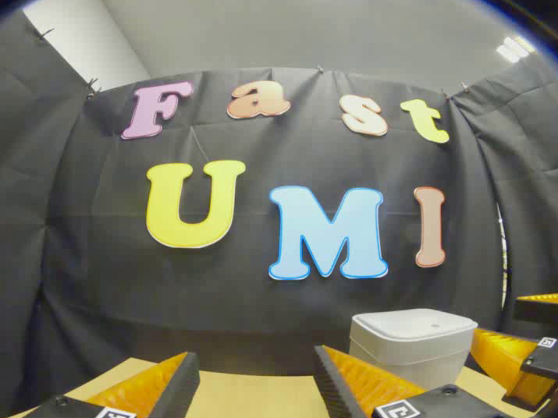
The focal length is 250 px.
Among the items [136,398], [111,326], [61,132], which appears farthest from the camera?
[61,132]

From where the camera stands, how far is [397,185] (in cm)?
90.8

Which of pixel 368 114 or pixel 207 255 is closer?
pixel 207 255

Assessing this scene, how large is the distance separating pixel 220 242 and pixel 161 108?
74.4cm

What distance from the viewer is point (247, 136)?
0.895 m

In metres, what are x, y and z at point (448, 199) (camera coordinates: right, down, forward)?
(0.758, -0.081, 0.934)

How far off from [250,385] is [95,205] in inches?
35.57

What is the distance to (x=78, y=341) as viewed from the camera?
1.931 ft

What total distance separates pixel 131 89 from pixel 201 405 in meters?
1.474

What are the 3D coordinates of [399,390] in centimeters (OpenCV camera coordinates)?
(6.0, 9.0, 7.6)

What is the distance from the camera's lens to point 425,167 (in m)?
0.954

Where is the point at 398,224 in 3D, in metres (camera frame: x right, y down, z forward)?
(0.449, 0.053, 0.863)

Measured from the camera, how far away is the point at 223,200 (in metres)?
0.806

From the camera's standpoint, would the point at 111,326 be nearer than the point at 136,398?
No

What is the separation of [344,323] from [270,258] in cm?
36.1

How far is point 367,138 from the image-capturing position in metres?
0.953

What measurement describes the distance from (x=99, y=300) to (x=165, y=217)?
0.427m

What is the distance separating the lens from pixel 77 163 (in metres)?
0.795

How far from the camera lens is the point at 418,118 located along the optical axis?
102.4 centimetres

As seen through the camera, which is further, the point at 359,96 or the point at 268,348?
the point at 359,96

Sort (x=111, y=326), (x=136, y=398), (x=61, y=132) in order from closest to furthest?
(x=136, y=398) → (x=111, y=326) → (x=61, y=132)

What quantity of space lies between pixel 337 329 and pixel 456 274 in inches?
23.93

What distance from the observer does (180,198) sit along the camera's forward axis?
0.798 metres
